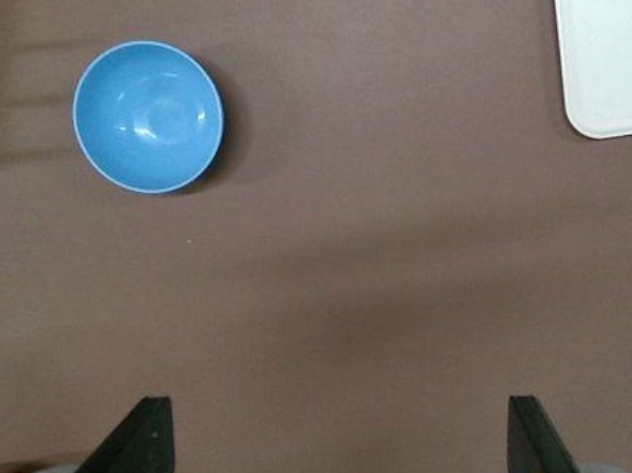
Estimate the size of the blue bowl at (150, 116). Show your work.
Physical span ≈ 14.0 cm
Edge pixels: (92, 61), (203, 172)
Apparent span = √((203 - 92)² + (172 - 61)²) = 157 px
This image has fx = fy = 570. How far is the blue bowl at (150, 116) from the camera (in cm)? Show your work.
Depth = focal length × physical span / apparent span = 570 × 14.0 / 157 = 50.8 cm
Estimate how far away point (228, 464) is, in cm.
60.4
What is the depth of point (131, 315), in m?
0.584
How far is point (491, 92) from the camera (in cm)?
54.2
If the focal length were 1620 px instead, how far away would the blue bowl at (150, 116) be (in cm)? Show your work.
Depth = focal length × physical span / apparent span = 1620 × 14.0 / 157 = 144.5 cm
